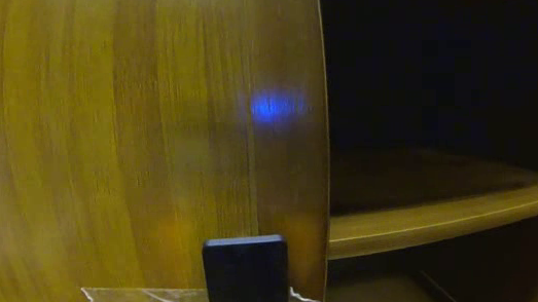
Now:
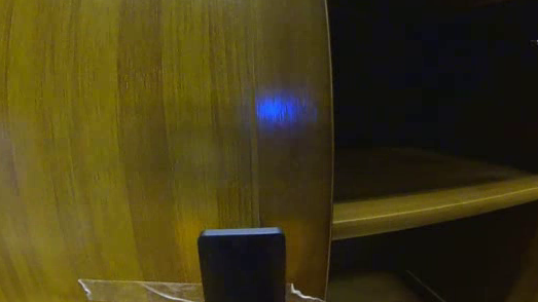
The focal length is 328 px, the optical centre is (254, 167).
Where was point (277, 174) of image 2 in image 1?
[282, 187]
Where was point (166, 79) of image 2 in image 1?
[157, 84]
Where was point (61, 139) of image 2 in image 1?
[50, 150]
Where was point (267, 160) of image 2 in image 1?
[271, 172]
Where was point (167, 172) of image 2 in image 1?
[161, 185]
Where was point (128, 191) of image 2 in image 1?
[121, 205]
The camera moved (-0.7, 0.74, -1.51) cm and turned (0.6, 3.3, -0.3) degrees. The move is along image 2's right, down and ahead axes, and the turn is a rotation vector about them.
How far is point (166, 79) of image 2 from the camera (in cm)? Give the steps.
Match in image 1: (157, 84)
Lens distortion: too large to triangulate
Depth ≈ 13.8 cm
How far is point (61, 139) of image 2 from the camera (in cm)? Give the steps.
Match in image 1: (50, 150)
Lens distortion: too large to triangulate
Depth ≈ 13.9 cm
